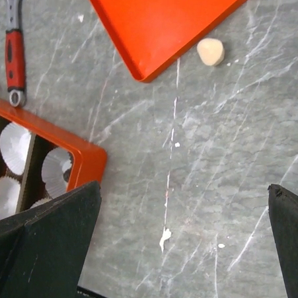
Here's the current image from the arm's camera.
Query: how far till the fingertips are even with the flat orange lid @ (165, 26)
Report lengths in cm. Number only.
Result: 29.5
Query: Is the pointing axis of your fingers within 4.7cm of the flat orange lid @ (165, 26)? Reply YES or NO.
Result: NO
